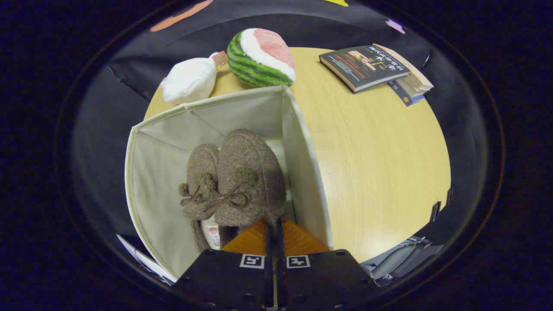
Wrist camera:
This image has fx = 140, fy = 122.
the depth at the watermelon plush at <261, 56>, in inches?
about 7in
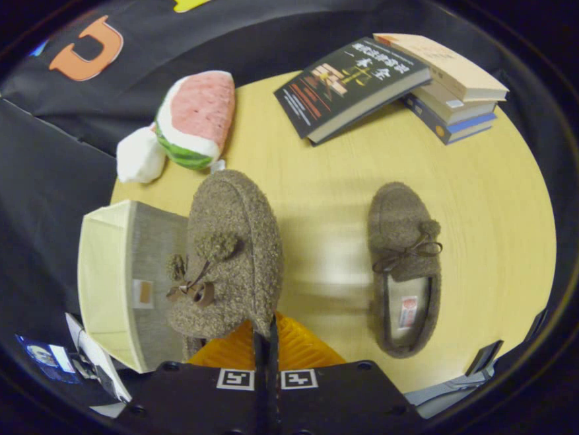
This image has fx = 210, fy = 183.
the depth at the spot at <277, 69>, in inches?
about 19in
